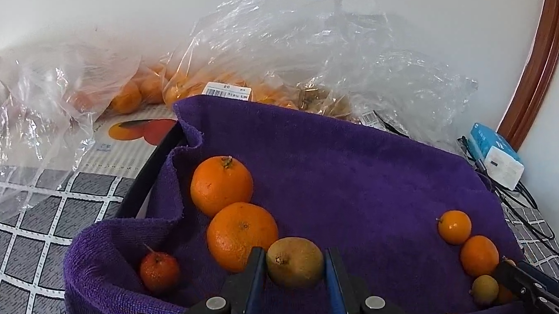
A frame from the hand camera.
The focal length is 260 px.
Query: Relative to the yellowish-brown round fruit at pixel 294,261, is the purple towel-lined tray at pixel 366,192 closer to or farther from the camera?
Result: Farther.
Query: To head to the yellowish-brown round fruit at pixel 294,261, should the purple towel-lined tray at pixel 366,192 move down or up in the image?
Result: Down.
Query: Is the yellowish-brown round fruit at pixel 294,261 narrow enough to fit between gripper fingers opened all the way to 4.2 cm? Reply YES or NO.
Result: YES.
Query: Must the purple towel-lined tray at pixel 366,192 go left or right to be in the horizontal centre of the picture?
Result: Left.
